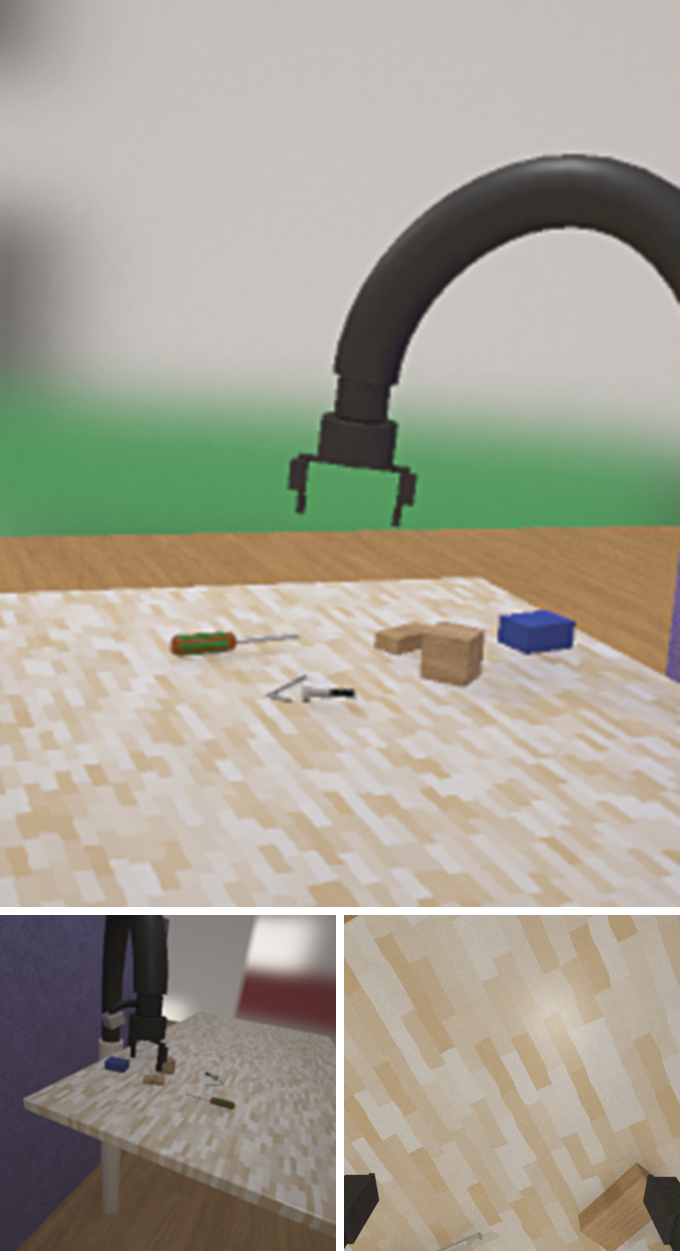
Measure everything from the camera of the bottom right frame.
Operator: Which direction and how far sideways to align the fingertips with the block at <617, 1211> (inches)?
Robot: Something like 2.6 in right.
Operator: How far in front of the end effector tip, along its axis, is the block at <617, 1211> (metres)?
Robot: Approximately 0.079 m.
